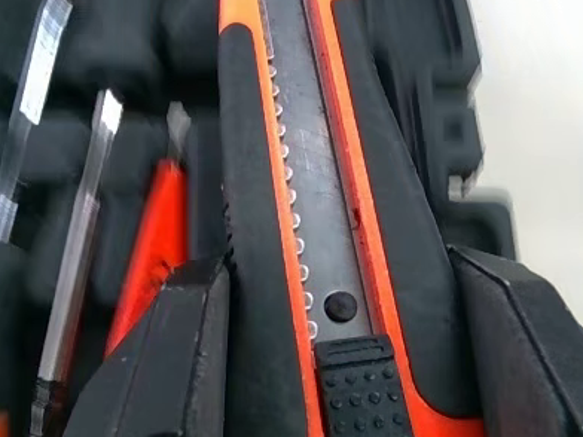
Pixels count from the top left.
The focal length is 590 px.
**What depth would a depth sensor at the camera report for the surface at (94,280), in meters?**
Approx. 0.13 m.

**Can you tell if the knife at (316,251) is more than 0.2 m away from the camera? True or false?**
False.

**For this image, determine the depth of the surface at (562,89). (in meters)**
Approx. 0.18 m.

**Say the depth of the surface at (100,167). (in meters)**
Approx. 0.15 m.

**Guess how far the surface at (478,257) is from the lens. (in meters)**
Approx. 0.09 m.

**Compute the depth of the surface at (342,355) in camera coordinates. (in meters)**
Approx. 0.08 m.

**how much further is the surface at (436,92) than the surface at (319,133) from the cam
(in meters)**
Approx. 0.04 m.

